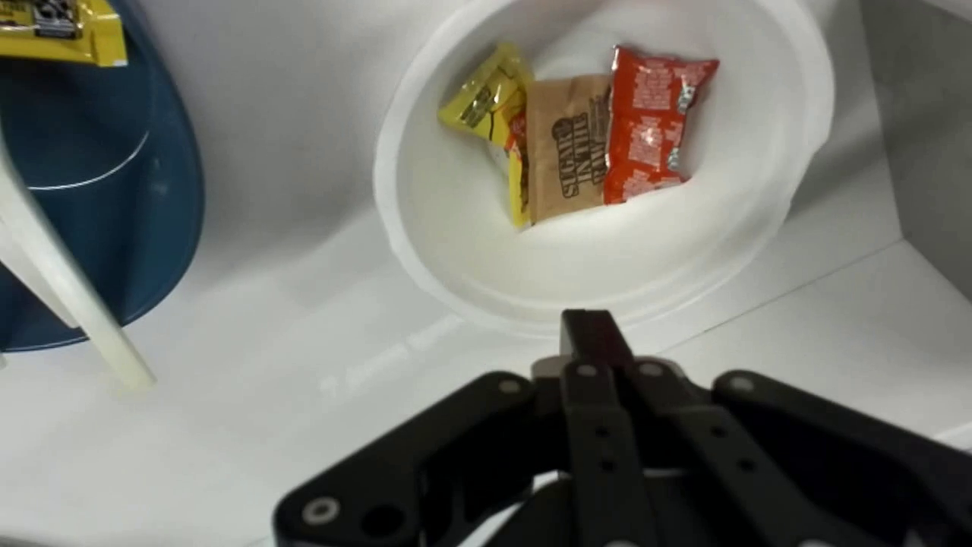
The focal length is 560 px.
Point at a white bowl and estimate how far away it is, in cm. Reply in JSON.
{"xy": [632, 257], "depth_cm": 24.4}
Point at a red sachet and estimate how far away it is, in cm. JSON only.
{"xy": [659, 82], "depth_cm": 20.7}
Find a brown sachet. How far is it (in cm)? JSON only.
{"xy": [568, 116], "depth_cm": 21.6}
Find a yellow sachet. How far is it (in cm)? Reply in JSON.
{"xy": [52, 29], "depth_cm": 16.5}
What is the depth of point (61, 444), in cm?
35.5
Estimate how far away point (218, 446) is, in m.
0.37
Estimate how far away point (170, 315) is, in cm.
28.5
